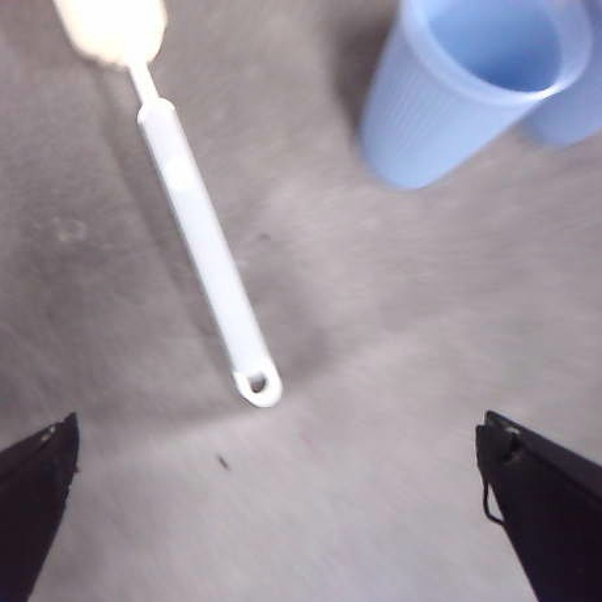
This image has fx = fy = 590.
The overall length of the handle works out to 17 cm.
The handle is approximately 2 cm in width.
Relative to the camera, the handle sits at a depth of 29 cm.
